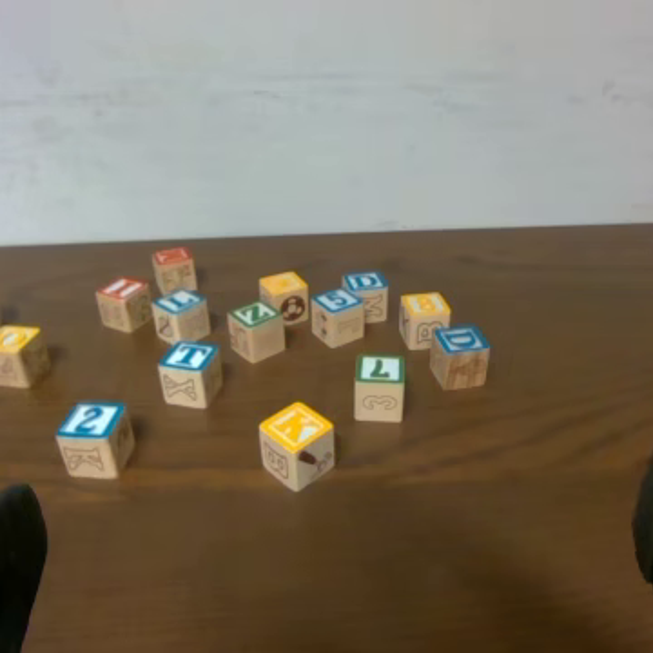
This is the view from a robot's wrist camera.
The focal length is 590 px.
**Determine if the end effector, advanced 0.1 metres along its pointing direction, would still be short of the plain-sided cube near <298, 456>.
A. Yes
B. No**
A. Yes

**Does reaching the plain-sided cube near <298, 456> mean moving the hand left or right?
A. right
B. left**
B. left

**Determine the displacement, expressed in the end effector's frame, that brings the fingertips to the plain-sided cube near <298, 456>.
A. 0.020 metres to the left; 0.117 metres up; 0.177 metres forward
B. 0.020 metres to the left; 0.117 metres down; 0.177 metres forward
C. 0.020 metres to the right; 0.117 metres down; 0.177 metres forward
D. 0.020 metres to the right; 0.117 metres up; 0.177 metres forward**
B. 0.020 metres to the left; 0.117 metres down; 0.177 metres forward

